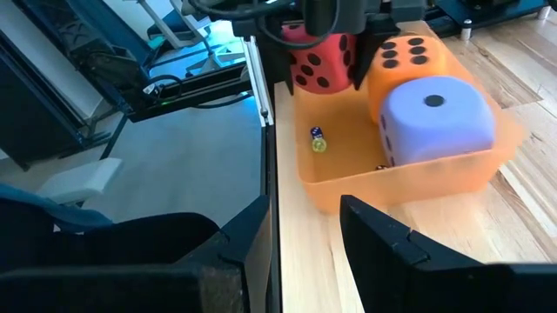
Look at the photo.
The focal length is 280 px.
[request] Work out how far the point at (138, 207) is from the camera's viewpoint.
a: 1.578 metres
b: 2.604 metres
[reply] a
[request] Given the point at (329, 19) and the flat orange tray at pixel (418, 188), return the one closer to the camera.
a: the flat orange tray at pixel (418, 188)
b: the point at (329, 19)
[reply] b
[request] The point at (126, 64) or the point at (530, 107): which one is nearer the camera?
a: the point at (530, 107)
b: the point at (126, 64)
[reply] a
[request] Tell me the distance between the camera and the point at (259, 276).
a: 0.077 metres
b: 0.122 metres
[reply] a
